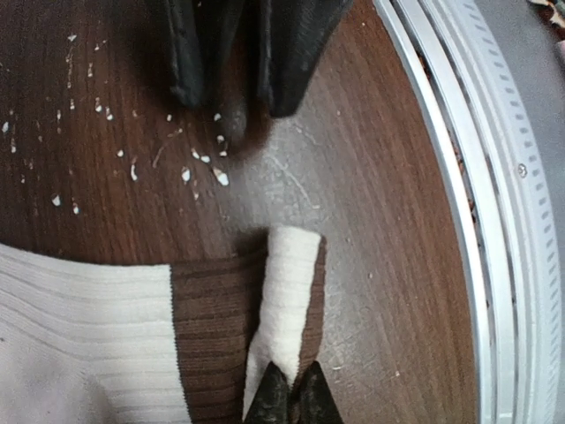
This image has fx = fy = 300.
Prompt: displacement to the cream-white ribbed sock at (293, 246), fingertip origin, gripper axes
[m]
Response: Left 0.000 m, up 0.046 m, forward 0.009 m

